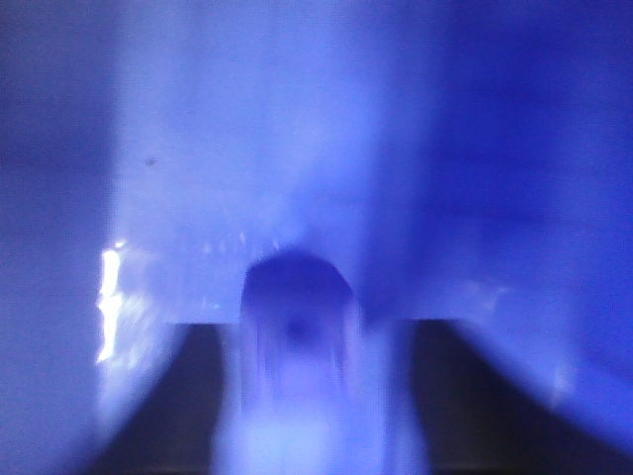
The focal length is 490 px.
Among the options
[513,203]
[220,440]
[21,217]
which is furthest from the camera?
[513,203]

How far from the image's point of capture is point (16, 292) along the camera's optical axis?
0.235 meters

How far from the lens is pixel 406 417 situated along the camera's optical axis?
0.579ft

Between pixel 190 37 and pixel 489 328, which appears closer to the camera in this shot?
pixel 190 37

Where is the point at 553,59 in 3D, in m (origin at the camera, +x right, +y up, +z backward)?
(0.123, 0.085, -0.263)

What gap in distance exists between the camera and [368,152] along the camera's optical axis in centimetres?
25.5

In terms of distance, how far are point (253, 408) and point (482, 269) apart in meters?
0.158

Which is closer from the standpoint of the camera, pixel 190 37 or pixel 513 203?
pixel 190 37

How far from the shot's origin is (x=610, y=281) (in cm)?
23.2

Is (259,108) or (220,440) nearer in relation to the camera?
(220,440)

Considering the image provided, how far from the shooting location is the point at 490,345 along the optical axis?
0.856 feet

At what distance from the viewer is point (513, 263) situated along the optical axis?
0.879 ft

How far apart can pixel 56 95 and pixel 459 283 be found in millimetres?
220

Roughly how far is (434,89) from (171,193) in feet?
0.471

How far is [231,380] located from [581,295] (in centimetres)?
20.4

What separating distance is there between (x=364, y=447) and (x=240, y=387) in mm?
123

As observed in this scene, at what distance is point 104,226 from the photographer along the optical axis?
239mm

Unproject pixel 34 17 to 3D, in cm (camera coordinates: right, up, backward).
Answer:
(-13.0, 9.4, -22.9)

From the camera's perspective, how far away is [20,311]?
0.774ft

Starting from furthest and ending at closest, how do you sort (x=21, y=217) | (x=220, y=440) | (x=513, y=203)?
(x=513, y=203)
(x=21, y=217)
(x=220, y=440)

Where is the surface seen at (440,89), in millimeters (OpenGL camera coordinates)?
(63, 68, -258)

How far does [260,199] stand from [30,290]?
0.382 feet

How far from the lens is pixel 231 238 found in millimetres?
249
